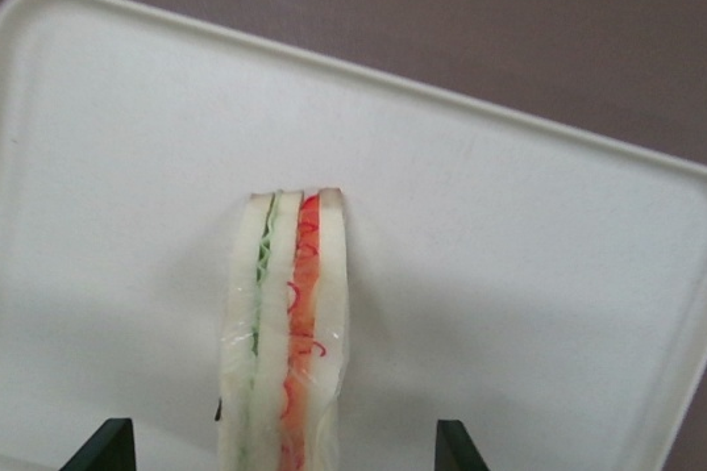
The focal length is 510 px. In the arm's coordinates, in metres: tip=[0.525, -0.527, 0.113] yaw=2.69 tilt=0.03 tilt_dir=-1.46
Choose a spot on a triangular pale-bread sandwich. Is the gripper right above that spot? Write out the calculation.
Triangular pale-bread sandwich: pixel (281, 362)
Where the gripper would land: (296, 390)
Offset right in the image ≈ -0.006 m
Offset up in the image ≈ 0.009 m
Image right, in the arm's axes = (cos(yaw), sin(yaw)) = (cos(2.69), sin(2.69)) = (-0.900, 0.436)
Image up, in the arm's axes = (-sin(yaw), cos(yaw)) = (-0.436, -0.900)
Move = offset right × image right + offset up × image up = -0.006 × (-0.900, 0.436) + 0.009 × (-0.436, -0.900) = (0.001, -0.011) m
New position = tip + move = (0.525, -0.527) + (0.001, -0.011) = (0.526, -0.538) m
Distance to move = √(0.001² + (-0.011)²) = 0.011 m
Lined up (within 0.02 m)? 0.011 < 0.02, so yes
